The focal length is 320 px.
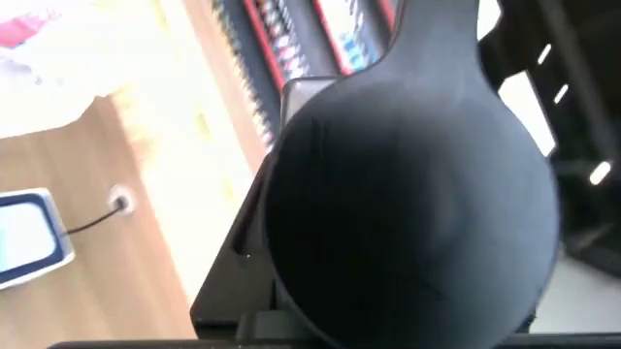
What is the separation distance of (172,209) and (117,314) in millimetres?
226

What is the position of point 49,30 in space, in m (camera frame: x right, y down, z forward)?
(-0.387, -0.214, 0.469)

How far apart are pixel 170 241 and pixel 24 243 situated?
320 mm

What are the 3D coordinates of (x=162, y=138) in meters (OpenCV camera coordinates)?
(-0.301, -0.073, 0.652)

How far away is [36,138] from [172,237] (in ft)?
0.951

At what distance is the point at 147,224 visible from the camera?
59.6cm

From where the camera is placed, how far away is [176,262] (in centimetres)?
63.5

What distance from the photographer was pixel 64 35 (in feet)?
1.574

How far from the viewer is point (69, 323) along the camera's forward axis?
0.399 meters

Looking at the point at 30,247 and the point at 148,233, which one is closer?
the point at 30,247

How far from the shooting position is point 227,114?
0.463 meters

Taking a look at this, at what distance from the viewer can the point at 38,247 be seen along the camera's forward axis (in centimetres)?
33.8

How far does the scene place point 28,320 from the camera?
1.180ft

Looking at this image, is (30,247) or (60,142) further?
(60,142)

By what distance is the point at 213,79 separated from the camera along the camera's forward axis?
467 millimetres

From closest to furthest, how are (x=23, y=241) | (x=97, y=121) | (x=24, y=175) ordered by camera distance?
(x=23, y=241)
(x=24, y=175)
(x=97, y=121)

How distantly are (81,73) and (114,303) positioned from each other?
14.15 inches

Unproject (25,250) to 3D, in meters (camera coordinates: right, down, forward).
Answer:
(-0.294, 0.081, 0.327)

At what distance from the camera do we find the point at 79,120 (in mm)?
535

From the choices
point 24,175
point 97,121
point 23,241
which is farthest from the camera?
point 97,121

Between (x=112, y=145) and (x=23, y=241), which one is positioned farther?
(x=112, y=145)

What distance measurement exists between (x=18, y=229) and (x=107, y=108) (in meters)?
0.348

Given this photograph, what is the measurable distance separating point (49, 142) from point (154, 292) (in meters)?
0.291
